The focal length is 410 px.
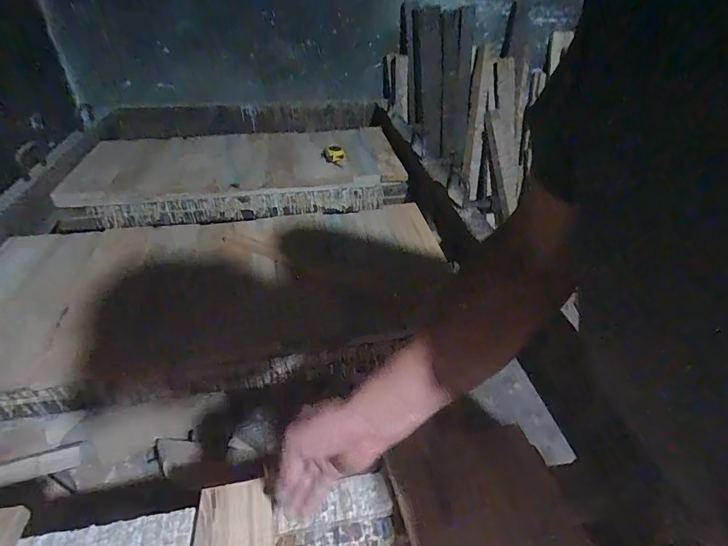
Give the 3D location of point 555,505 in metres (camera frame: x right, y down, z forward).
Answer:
(0.255, 0.308, 0.542)

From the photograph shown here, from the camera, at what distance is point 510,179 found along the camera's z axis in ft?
5.656

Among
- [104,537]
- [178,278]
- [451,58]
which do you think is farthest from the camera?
[451,58]

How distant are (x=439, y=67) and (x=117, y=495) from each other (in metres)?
1.631

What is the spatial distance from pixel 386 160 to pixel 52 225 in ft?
3.113

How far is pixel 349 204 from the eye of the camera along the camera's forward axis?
1.207 m

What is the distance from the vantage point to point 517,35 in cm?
159.9

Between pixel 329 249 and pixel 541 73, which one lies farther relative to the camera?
pixel 541 73

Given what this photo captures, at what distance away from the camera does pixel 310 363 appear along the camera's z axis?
0.742m

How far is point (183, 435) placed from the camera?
1083mm

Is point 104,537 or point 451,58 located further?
point 451,58

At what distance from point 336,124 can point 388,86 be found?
235mm

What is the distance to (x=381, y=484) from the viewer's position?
0.531 metres

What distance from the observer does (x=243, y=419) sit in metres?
1.127

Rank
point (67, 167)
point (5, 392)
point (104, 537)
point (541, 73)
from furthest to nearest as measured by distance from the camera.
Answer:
point (541, 73), point (67, 167), point (5, 392), point (104, 537)

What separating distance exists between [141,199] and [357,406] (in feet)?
3.261

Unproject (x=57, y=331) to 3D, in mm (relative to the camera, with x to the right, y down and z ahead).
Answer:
(-522, 100, 696)

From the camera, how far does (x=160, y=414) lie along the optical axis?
1056mm

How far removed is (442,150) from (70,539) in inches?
59.51

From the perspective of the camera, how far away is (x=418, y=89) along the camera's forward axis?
149.7 centimetres

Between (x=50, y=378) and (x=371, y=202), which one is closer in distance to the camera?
(x=50, y=378)

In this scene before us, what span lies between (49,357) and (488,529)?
72.7 cm

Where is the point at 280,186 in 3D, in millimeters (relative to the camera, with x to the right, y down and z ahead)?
(-241, -250, 1176)
